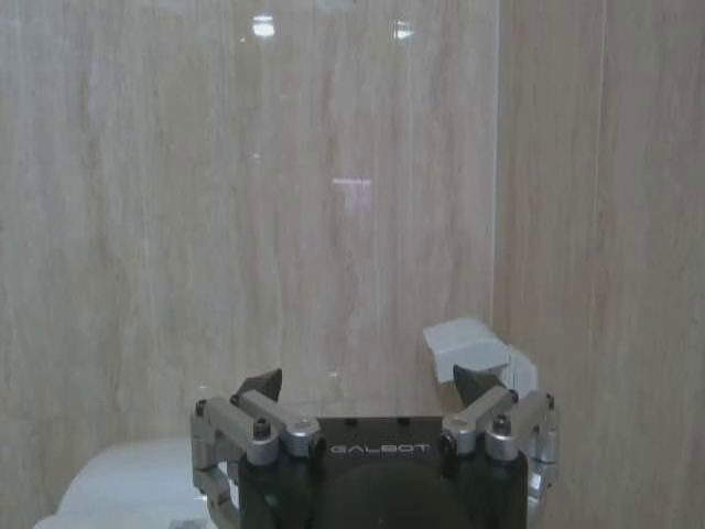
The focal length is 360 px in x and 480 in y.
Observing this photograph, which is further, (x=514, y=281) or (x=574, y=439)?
(x=514, y=281)

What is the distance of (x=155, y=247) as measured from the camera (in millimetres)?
574

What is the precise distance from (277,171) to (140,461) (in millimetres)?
377

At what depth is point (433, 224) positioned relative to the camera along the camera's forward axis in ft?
1.917

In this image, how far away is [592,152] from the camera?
39.0cm

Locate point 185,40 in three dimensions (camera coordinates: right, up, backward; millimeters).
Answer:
(-274, 271, -559)

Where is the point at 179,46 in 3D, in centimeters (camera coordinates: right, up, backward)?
(-28.4, 26.4, -55.9)

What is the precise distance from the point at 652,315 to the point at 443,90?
385 millimetres

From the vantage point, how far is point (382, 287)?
585mm

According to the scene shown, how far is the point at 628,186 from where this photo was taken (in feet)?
1.121

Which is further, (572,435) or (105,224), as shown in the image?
(105,224)

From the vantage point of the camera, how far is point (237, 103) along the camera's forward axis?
1.869ft

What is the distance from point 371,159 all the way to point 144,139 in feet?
1.207

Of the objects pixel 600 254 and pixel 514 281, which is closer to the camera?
pixel 600 254

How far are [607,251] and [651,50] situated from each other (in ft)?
0.477

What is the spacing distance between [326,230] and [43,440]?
52.3cm

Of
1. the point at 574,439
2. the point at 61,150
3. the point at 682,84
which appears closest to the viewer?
the point at 682,84

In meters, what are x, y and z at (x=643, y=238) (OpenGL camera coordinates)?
(0.268, 0.020, -0.325)

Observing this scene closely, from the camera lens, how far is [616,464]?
36.8 cm

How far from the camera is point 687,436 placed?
28.9cm

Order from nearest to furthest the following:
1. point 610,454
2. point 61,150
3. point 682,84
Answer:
point 682,84 < point 610,454 < point 61,150

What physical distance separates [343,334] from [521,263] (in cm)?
29.6

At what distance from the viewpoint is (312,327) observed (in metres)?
0.585
